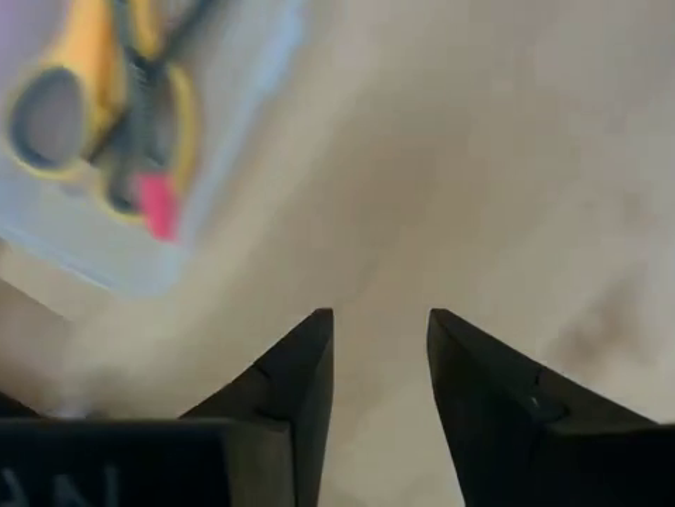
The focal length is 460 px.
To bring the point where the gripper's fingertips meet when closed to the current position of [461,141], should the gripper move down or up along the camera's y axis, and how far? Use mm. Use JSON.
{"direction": "up", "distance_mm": 67}

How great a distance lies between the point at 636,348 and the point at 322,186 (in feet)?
0.548

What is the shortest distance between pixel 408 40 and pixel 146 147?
4.58 inches

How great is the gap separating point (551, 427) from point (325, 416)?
43 mm

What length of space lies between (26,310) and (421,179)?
0.648 ft

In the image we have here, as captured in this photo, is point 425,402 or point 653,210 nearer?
point 653,210

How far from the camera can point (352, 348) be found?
219 mm

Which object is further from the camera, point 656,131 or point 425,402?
point 425,402

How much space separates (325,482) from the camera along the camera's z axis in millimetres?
242

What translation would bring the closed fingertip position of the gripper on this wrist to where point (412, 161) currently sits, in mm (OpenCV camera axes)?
(22, -59, 84)

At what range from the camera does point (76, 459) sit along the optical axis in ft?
0.113

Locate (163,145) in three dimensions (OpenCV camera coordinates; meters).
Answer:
(-0.073, -0.045, 0.191)

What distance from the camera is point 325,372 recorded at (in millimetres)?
84

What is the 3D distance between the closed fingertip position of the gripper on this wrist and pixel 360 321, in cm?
10.6

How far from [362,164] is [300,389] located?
0.464 feet

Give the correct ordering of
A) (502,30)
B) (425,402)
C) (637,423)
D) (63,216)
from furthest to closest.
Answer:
1. (425,402)
2. (63,216)
3. (502,30)
4. (637,423)

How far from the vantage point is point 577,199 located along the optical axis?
196mm

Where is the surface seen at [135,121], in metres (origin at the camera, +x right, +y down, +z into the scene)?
(-0.083, -0.054, 0.188)

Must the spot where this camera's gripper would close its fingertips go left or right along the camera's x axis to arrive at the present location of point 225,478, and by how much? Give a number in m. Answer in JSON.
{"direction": "left", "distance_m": 0.019}

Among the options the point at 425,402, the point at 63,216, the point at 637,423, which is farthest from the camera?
the point at 425,402

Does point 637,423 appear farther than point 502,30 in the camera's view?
No

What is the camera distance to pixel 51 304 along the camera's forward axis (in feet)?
0.712

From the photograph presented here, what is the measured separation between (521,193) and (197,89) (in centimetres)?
14.3

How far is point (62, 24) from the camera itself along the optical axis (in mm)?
174

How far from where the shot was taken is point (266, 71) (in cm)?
18.5

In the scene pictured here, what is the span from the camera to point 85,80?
0.177 m

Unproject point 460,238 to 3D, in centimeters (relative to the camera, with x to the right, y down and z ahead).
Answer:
(5.5, -0.7, 20.2)
